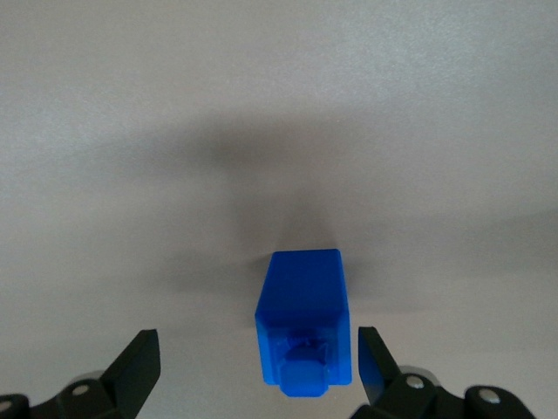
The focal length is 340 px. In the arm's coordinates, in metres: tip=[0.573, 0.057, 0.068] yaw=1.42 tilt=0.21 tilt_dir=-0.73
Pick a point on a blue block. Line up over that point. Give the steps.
Blue block: pixel (304, 328)
Where the gripper would land: (264, 314)
Gap right in the picture ~ 0.019 m
Gap up in the picture ~ -0.001 m
Picture right, in the arm's axes = (cos(yaw), sin(yaw)) = (cos(1.42), sin(1.42)) = (0.150, 0.989)
Picture up, in the arm's axes = (-sin(yaw), cos(yaw)) = (-0.989, 0.150)
Move = gap right * picture right + gap up * picture up = 0.019 * (0.150, 0.989) + (-0.001) * (-0.989, 0.150) = (0.004, 0.019) m
Goal = tip + move = (0.573, 0.057) + (0.004, 0.019) = (0.577, 0.076) m
Distance to move = sqrt(0.004**2 + 0.019**2) = 0.019 m
Already lined up (within 0.02 m)? 0.019 < 0.02, so yes
